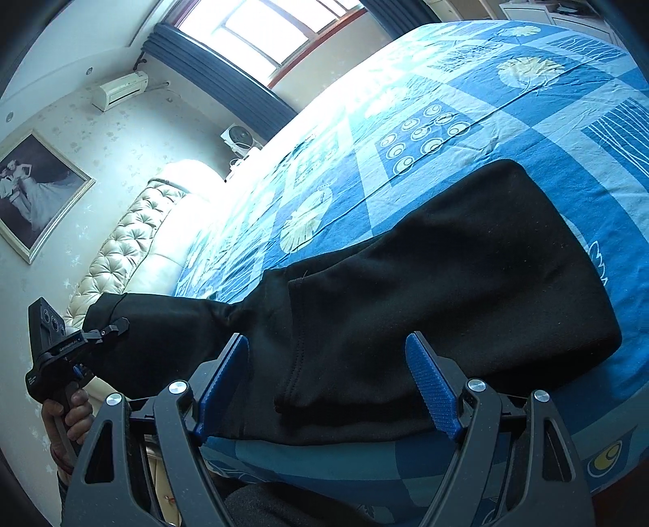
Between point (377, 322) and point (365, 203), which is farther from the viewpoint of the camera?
point (365, 203)

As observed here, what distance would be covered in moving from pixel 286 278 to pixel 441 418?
26.1 centimetres

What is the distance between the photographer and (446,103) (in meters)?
0.29

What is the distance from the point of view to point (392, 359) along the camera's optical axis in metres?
0.15

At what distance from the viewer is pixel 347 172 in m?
0.40

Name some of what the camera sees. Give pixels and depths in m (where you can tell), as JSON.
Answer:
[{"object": "blue patterned bedspread", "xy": [527, 113]}, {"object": "cream tufted headboard", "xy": [134, 247], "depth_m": 1.144}]

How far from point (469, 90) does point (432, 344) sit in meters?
0.39

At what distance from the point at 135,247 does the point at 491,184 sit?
1.62m

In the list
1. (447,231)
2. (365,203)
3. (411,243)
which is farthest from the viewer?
(365,203)

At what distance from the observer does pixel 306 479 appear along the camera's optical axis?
163mm

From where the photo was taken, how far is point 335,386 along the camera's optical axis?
0.561 feet

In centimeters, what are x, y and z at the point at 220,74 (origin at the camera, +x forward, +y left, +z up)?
(204.8, 128.4, 234.4)

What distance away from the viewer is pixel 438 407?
7.4cm

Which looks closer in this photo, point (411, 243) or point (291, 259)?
point (411, 243)

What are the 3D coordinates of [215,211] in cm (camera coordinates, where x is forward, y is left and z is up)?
(147.4, 73.7, 39.4)

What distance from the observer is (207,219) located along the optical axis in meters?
1.53

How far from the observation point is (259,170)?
3.487ft

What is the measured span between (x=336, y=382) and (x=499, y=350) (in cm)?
11.7
